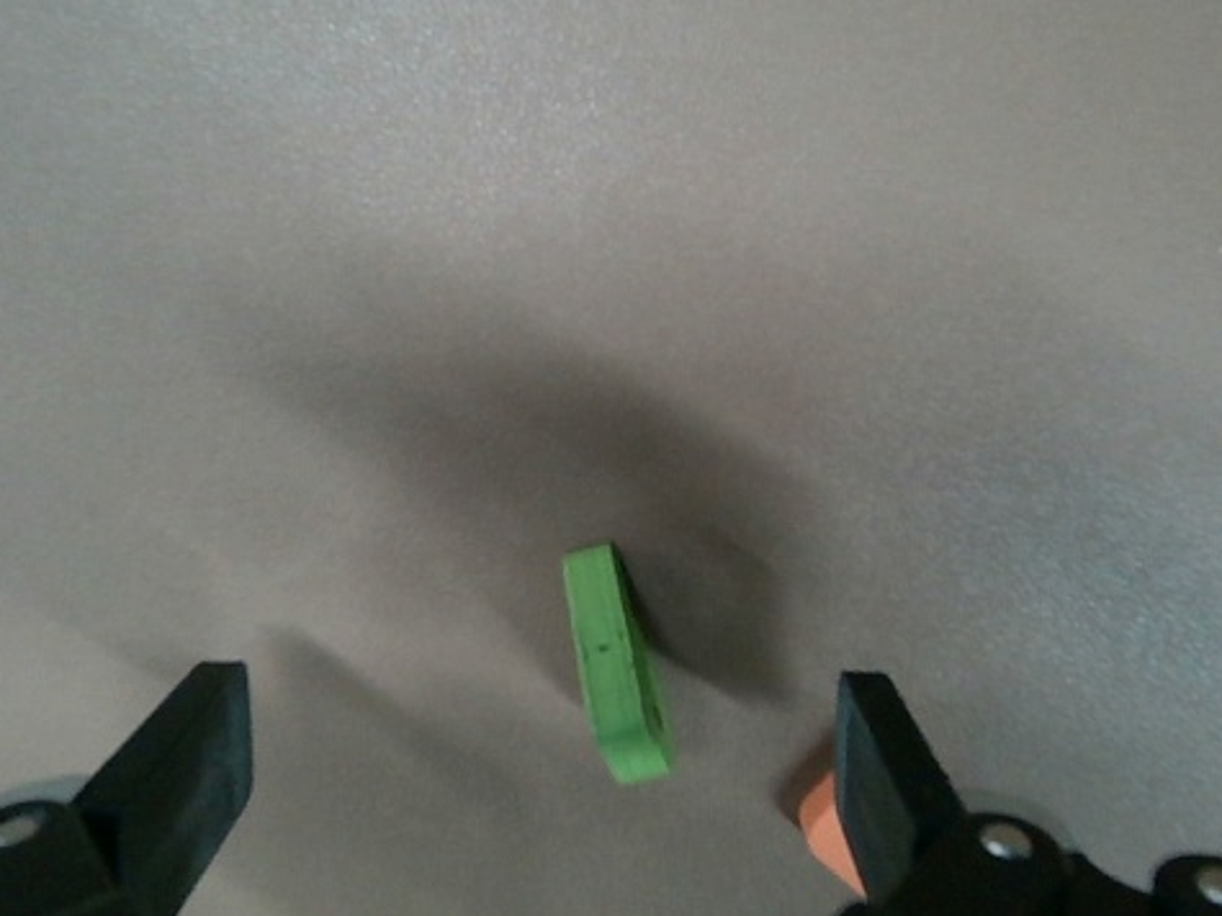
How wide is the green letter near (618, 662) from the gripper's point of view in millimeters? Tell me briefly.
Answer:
Measured across, the green letter near (618, 662) comes to 12 millimetres.
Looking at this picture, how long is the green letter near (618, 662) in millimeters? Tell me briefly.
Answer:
The physical length of the green letter near (618, 662) comes to roughly 36 millimetres.
